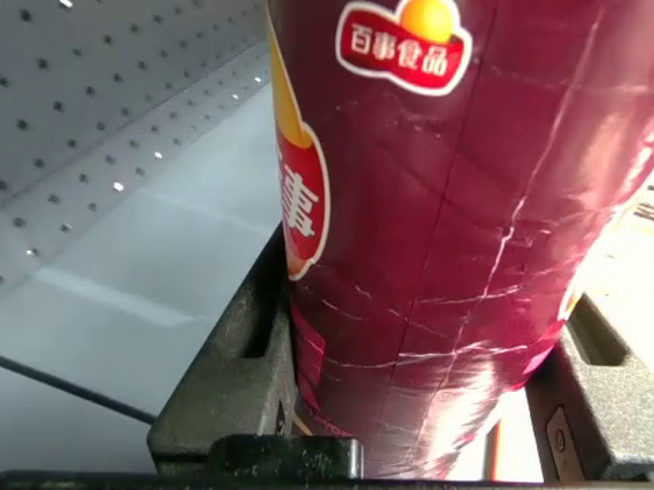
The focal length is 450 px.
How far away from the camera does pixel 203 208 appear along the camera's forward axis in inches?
12.52

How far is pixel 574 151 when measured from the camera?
0.152 feet

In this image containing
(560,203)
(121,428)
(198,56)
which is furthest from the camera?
(198,56)

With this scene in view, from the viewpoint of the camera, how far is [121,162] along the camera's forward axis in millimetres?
303

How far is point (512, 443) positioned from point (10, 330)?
0.26 meters

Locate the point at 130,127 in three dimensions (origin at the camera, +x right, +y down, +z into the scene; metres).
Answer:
(-0.128, -0.077, 0.302)

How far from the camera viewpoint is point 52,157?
0.825 ft

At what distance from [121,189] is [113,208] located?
1.4cm

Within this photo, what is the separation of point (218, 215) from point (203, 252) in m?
0.04

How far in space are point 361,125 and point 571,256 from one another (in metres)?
0.03

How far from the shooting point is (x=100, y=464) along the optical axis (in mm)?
194

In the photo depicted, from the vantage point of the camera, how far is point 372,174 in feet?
0.18

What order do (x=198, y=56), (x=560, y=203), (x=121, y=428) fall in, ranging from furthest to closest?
(x=198, y=56) → (x=121, y=428) → (x=560, y=203)

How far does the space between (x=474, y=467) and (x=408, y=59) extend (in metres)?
0.22

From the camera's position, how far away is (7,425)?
0.653 ft

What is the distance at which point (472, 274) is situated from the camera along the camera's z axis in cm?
5.9

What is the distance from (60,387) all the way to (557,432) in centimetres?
21.7

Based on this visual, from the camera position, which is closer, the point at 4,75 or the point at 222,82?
the point at 4,75

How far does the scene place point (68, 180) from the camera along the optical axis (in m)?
0.27

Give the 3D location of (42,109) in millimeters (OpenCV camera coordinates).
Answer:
(-144, -69, 238)

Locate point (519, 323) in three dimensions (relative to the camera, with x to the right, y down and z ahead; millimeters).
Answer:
(30, 12, 67)

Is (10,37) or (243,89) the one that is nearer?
(10,37)

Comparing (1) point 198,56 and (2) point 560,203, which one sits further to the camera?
(1) point 198,56
